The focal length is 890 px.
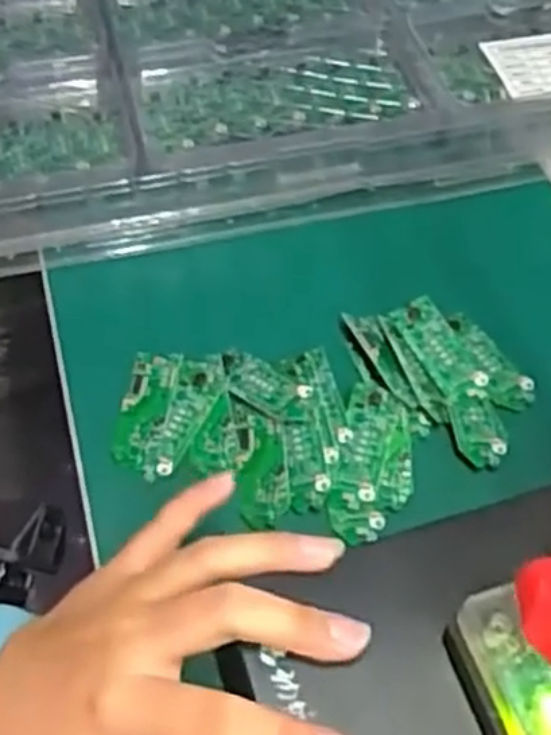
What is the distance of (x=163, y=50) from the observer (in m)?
0.519

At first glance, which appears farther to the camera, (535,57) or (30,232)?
(535,57)

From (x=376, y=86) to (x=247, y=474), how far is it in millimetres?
255

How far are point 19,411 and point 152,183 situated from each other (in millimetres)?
761

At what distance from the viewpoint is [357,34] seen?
0.542 meters

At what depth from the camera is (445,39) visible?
0.546 metres

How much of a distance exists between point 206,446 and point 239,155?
0.509ft

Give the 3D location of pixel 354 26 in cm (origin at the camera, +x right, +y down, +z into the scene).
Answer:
(5.1, -21.7, 54.7)

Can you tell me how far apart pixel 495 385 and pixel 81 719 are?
0.777 feet

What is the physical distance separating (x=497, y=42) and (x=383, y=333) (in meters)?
0.230

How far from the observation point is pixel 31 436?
1.148 m

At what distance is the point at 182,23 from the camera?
0.553 m

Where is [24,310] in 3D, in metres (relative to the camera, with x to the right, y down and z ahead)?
(-0.293, -0.068, 1.039)

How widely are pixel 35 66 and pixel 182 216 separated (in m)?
0.133

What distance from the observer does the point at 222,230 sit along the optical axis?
1.596 ft

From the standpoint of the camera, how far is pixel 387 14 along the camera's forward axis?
554mm

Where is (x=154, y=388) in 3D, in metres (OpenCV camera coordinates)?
(-0.057, 0.009, 0.428)

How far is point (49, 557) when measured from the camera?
0.404 m

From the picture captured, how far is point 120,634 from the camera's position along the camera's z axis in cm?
32.6
